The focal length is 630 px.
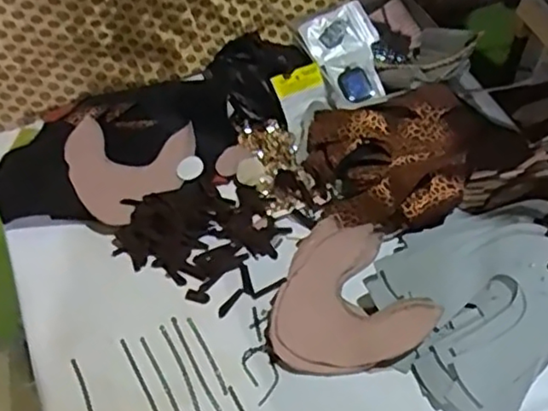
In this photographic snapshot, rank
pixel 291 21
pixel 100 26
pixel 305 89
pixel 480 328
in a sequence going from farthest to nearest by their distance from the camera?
1. pixel 291 21
2. pixel 100 26
3. pixel 305 89
4. pixel 480 328

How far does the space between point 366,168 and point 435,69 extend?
7.70 inches

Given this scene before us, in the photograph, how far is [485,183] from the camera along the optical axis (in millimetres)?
787

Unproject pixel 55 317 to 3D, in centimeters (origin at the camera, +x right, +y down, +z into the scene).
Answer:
(-24.9, 12.8, 72.8)

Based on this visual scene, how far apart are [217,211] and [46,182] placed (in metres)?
0.223

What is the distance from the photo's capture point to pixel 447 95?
813 millimetres

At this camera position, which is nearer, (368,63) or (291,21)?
(368,63)

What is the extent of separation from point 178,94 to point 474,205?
42.8 cm

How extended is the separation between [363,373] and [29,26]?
2.168 feet

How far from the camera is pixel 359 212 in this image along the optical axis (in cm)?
76.9

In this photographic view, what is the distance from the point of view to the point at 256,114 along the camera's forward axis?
0.846m

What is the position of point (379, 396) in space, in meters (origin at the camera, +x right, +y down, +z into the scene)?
(0.112, 0.202, 0.671)

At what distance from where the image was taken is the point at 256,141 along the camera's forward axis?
33.25 inches

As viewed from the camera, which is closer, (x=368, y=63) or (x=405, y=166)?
(x=405, y=166)

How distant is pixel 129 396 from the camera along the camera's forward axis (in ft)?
2.208

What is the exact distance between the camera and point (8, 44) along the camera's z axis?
3.031ft

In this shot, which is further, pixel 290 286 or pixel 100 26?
pixel 100 26

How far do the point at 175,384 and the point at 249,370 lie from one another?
0.081m

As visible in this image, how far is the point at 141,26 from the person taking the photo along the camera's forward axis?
961mm

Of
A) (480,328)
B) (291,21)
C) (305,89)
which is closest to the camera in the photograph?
(480,328)

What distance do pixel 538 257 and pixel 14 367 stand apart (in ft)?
4.256

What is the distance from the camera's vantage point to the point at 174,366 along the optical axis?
695 mm

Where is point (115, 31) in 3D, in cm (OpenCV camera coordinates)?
(-23.9, -26.2, 95.5)
